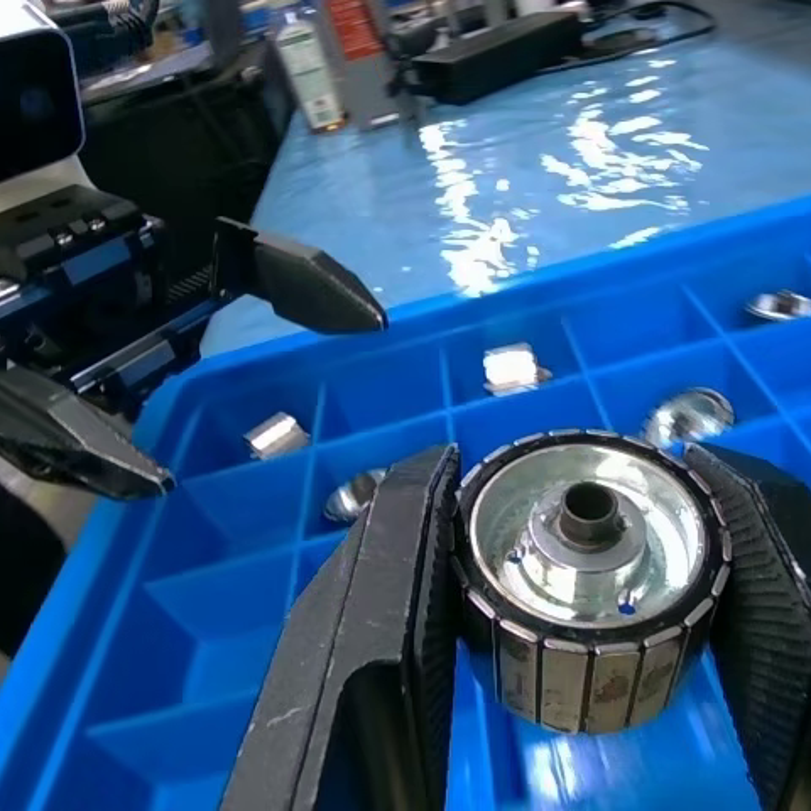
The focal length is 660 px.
> With the gripper opened to 5 cm, will the held roller fit between the fingers?
yes
> What's the depth of the held roller in this frame?
7.4 cm
